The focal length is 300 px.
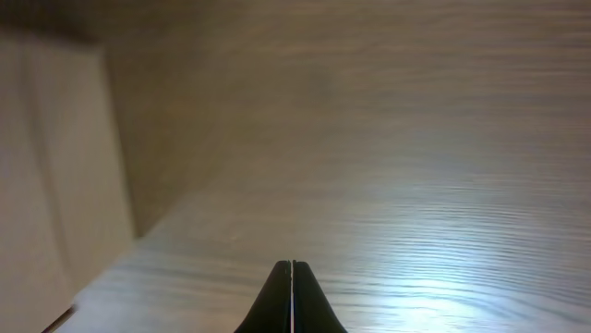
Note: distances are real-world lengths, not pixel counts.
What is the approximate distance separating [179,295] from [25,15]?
0.691 ft

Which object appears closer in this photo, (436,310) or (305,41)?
(305,41)

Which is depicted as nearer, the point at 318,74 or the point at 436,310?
the point at 318,74

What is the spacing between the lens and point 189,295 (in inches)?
8.90

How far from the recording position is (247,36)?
0.578 feet

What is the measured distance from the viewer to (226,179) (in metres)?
0.200

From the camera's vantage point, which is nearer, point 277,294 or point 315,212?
point 277,294

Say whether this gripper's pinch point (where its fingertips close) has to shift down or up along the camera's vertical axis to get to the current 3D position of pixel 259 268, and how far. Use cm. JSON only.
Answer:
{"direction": "down", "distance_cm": 3.9}

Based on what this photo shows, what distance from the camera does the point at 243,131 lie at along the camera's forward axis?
19.1cm

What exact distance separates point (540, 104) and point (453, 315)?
152 millimetres

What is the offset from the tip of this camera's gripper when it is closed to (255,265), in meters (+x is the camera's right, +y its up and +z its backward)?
(-0.027, -0.036, -0.120)

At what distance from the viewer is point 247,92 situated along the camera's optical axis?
0.604 feet

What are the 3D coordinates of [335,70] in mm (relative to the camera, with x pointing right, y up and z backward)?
(25, 56, -177)

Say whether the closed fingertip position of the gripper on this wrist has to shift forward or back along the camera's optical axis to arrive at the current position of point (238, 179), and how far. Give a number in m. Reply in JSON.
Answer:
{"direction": "forward", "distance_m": 0.104}

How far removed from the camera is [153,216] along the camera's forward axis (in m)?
0.211

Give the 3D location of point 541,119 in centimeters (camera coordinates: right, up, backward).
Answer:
(14.7, 2.7, -17.6)

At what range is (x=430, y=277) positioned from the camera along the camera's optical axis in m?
0.207

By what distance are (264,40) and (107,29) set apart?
9.7 centimetres

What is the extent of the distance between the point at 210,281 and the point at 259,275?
0.038 m

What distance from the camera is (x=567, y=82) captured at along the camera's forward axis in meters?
0.170

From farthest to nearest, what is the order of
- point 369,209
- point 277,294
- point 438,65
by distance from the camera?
point 369,209 > point 438,65 > point 277,294

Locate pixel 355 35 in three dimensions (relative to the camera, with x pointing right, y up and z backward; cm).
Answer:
(3.6, 7.5, -17.2)

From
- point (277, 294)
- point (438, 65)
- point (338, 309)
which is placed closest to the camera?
point (277, 294)

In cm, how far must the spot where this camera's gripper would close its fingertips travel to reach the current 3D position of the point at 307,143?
10.7

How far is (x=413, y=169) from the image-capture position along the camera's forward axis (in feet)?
0.620

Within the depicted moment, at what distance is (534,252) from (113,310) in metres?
0.311

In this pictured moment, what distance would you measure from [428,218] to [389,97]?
0.084 m
